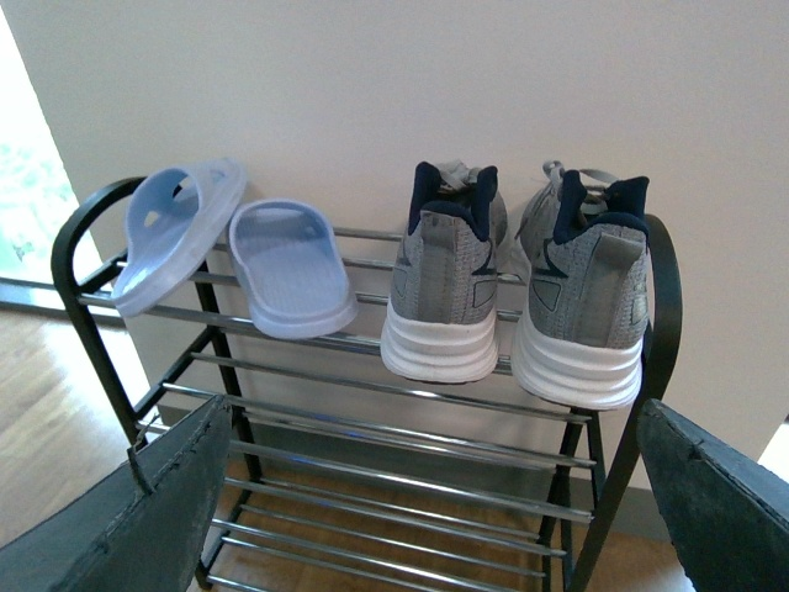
Is the gripper more to the left than the sneaker at (580, 253) is? Reply YES or NO.
=> YES
How far is the sneaker at (580, 253) in front of your fingers, counting only the direction they point? Measure in inches. A rough figure will do. Don't use digits.
=> seven inches
